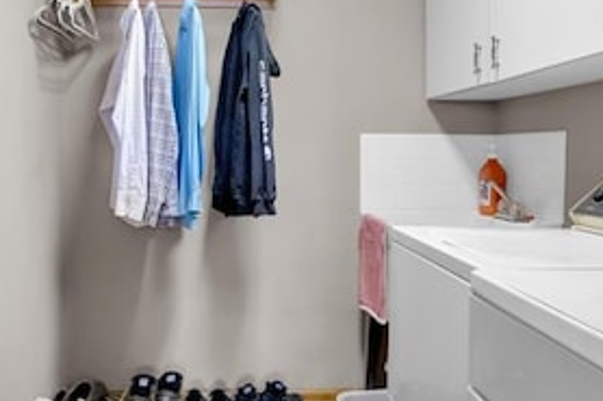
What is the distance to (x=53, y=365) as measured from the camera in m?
2.04

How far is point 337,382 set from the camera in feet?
7.90

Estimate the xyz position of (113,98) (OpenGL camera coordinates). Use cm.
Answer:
(-69, 38, -187)

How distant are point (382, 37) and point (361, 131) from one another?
1.37ft

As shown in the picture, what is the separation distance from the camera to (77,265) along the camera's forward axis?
7.17ft

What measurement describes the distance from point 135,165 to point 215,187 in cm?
33

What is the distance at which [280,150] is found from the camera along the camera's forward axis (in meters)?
2.30

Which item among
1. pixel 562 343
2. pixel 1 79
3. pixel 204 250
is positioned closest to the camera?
pixel 562 343

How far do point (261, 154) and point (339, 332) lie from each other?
924mm

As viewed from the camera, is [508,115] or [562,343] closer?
[562,343]

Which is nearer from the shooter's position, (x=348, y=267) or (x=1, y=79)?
(x=1, y=79)

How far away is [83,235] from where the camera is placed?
2.19m

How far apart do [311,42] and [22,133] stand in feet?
4.00

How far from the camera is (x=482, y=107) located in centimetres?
239

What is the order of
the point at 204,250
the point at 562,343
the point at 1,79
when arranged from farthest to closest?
the point at 204,250 → the point at 1,79 → the point at 562,343

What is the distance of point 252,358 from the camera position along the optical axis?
2.34 m

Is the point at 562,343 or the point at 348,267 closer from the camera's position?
the point at 562,343

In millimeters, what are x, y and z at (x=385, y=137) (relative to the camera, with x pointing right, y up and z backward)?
(350, 285, -2349)

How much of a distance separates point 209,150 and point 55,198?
639 mm

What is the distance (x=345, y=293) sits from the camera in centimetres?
239

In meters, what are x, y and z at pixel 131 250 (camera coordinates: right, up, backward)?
(-0.74, -0.20, -2.22)

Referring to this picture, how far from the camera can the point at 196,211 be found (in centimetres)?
190

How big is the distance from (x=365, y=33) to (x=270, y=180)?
83 cm
